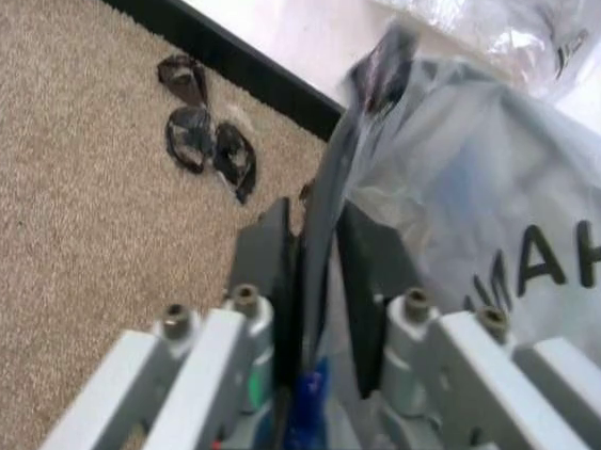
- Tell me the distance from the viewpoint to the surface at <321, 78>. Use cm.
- Somewhere near 43.4 centimetres.
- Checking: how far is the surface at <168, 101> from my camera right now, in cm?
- Maybe 39.9 centimetres.
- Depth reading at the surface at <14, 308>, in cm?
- 27.0 centimetres, roughly.
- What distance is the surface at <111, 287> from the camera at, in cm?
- It's roughly 30.8 centimetres from the lens.
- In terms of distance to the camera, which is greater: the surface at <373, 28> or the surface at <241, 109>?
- It would be the surface at <241, 109>.
